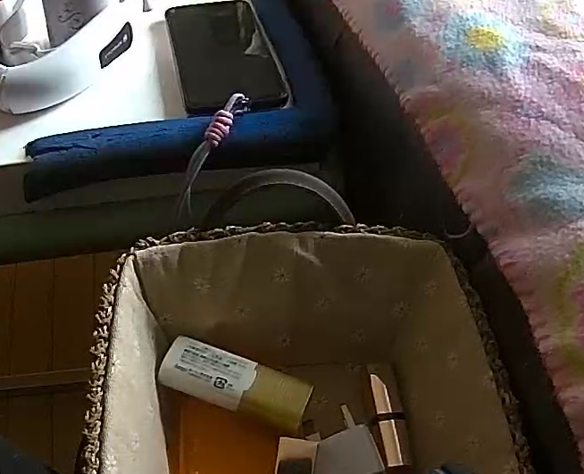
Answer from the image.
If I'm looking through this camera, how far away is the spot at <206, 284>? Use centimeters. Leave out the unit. 36.0
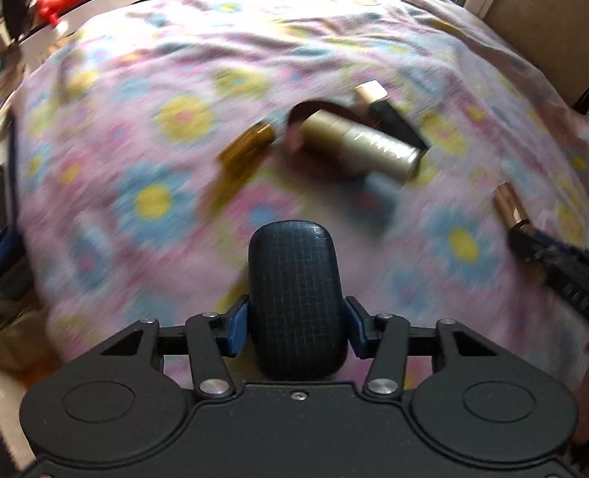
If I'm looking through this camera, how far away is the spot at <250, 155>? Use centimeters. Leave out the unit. 19.0
